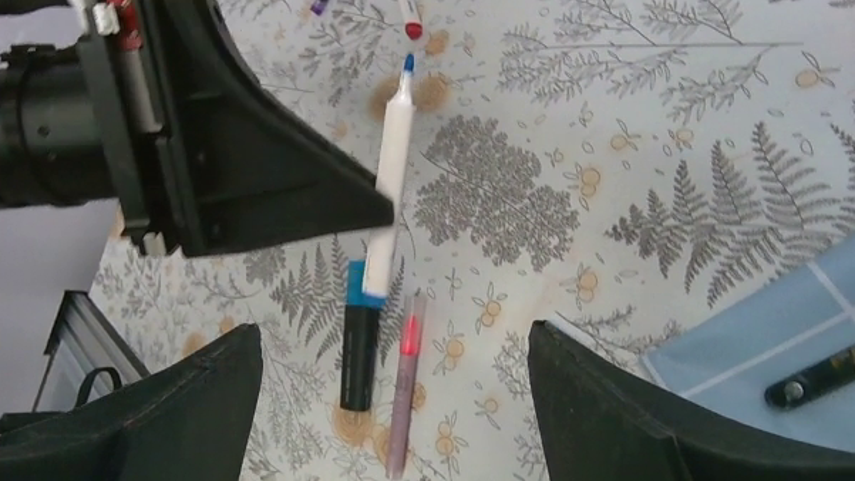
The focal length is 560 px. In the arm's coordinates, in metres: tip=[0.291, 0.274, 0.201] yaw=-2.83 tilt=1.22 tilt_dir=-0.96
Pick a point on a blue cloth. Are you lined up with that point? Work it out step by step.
Blue cloth: pixel (793, 323)
Spot straight below the gripper: (621, 369)
Gap right in the image ≈ 0.078 m
Gap up in the image ≈ 0.017 m
Image right, in the arm's axes = (cos(yaw), sin(yaw)) = (cos(-2.83), sin(-2.83)) = (-0.952, -0.307)
Image up, in the arm's axes = (-sin(yaw), cos(yaw)) = (0.307, -0.952)
Move = gap right * image right + gap up * image up = 0.078 * (-0.952, -0.307) + 0.017 * (0.307, -0.952) = (-0.069, -0.040) m
Target = tip + move = (0.291, 0.274) + (-0.069, -0.040) = (0.222, 0.234) m
Distance to move = sqrt((-0.069)^2 + (-0.040)^2) = 0.080 m
Lined up (within 0.02 m)? 0.080 >= 0.02, so no
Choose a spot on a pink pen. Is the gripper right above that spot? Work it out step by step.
Pink pen: pixel (414, 319)
Spot straight below the gripper: (621, 369)
Gap right in the image ≈ -0.128 m
Gap up in the image ≈ 0.036 m
Image right, in the arm's axes = (cos(yaw), sin(yaw)) = (cos(-2.83), sin(-2.83)) = (-0.952, -0.307)
Image up, in the arm's axes = (-sin(yaw), cos(yaw)) = (0.307, -0.952)
Move = gap right * image right + gap up * image up = -0.128 * (-0.952, -0.307) + 0.036 * (0.307, -0.952) = (0.133, 0.005) m
Target = tip + move = (0.291, 0.274) + (0.133, 0.005) = (0.424, 0.279) m
Distance to move = sqrt(0.133^2 + 0.005^2) = 0.133 m
Lined up (within 0.02 m)? 0.133 >= 0.02, so no
